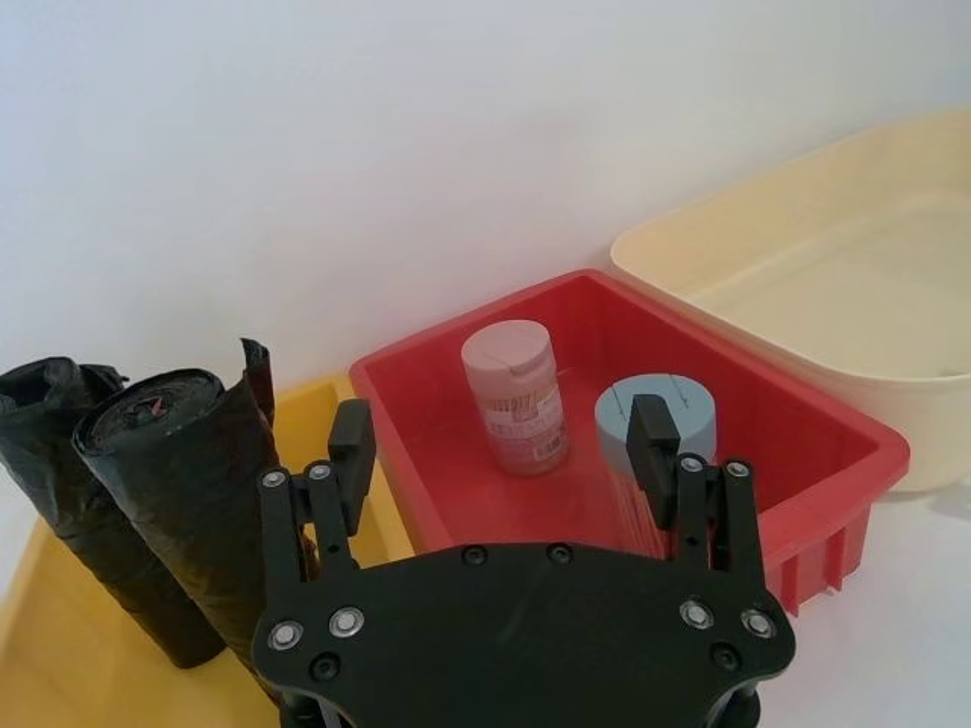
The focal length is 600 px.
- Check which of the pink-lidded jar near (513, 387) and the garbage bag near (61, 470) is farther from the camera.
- The pink-lidded jar is deeper.
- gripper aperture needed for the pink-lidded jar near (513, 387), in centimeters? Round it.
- Something like 5 cm.
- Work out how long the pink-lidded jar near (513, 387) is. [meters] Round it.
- Looks like 0.10 m.
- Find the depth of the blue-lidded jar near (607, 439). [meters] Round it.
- Depth: 0.26 m.
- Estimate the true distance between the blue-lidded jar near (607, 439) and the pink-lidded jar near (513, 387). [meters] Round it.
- My estimate is 0.08 m.
